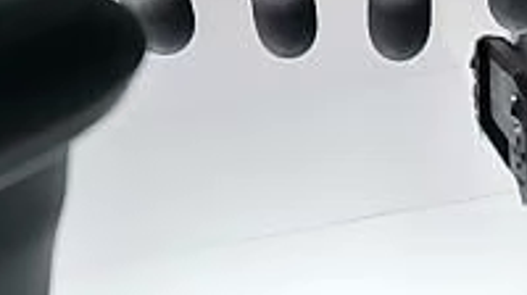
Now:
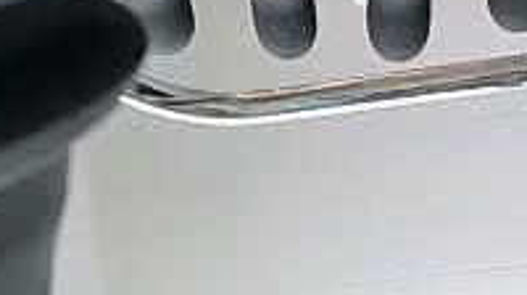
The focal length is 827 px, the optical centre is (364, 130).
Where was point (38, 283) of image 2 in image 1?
on the gripper
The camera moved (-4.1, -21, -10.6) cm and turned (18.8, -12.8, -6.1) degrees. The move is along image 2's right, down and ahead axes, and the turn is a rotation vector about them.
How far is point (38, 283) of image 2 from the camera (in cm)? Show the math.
Same point in image 1: it moves with the camera, so can't triangulate
Depth by eye ≈ 6.5 cm
